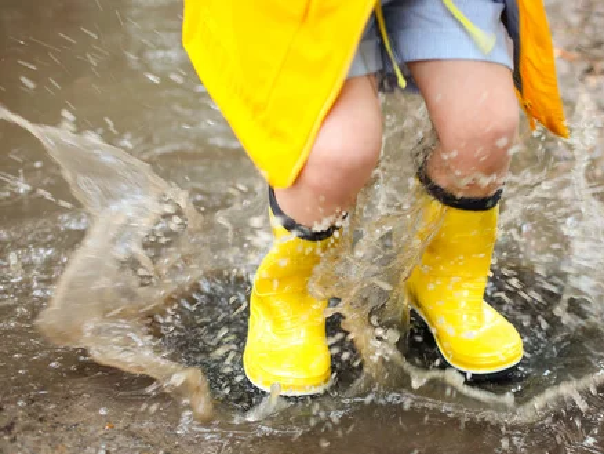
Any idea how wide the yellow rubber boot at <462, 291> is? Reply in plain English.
The breadth of the yellow rubber boot at <462, 291> is about 0.08 meters.
